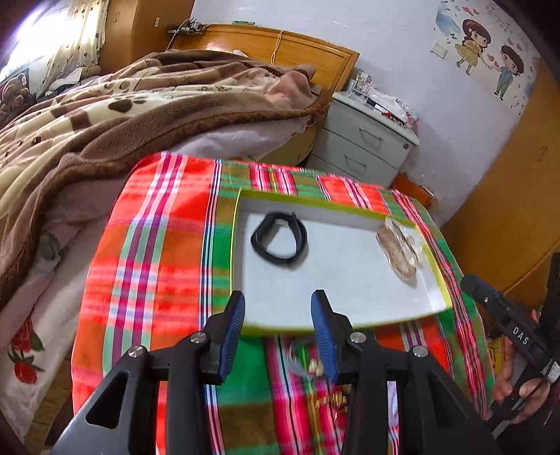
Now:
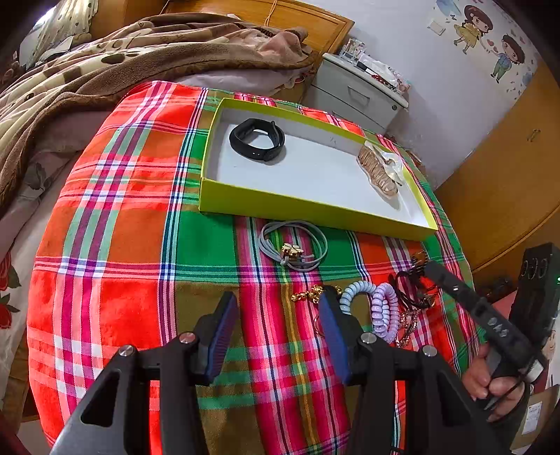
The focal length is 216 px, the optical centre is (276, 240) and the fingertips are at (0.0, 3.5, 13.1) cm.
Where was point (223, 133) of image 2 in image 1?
[243, 228]
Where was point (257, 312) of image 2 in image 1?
[287, 419]
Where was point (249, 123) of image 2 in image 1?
[270, 219]
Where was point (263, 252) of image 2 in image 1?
[292, 371]
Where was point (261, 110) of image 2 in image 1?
[281, 198]
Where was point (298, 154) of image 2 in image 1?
[321, 247]
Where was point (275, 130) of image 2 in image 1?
[297, 226]
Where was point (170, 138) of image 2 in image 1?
[189, 240]
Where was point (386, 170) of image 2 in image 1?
[406, 256]
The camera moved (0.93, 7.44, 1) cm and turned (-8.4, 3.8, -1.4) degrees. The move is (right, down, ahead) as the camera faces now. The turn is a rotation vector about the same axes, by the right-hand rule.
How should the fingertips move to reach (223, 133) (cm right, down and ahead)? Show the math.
Match in image 1: (243, 228)
Lens distortion: too large to triangulate
Depth by eye ≈ 21.5 cm
Right of the camera ≈ -6.0 cm
Down from the camera ≈ -12.0 cm
Offset = (right, down, depth) - fingertips = (-6.0, -12.0, 21.5) - (0.0, 3.5, 13.1) = (-6.0, -15.5, 8.4) cm
Between the fingers? no
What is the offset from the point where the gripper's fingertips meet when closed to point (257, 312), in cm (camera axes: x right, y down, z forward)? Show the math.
Match in image 1: (287, 419)
Lens distortion: too large to triangulate
Depth by eye ≈ 13.6 cm
Right of the camera ≈ -1.3 cm
Down from the camera ≈ 4.7 cm
Offset = (right, down, depth) - fingertips = (-1.3, 4.7, 13.6) - (0.0, 3.5, 13.1) = (-1.3, 1.2, 0.5) cm
Between the fingers? maybe
